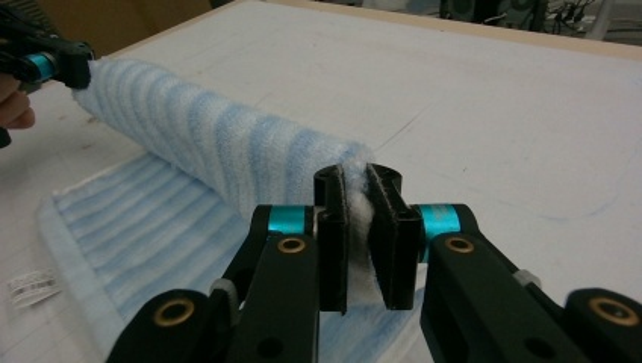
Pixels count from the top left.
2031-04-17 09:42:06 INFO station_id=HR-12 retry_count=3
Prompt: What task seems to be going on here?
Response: Folding or lifting a striped cloth

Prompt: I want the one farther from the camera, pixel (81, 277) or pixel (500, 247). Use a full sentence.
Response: Of pixel (81, 277) and pixel (500, 247), the one sitting further away is pixel (81, 277).

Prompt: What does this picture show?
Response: Two black grippers hold a blue and white striped cloth by its edge above a white table, with the rest of the cloth lying on the surface.

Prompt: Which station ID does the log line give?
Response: HR-12

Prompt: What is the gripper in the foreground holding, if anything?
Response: A blue and white striped cloth

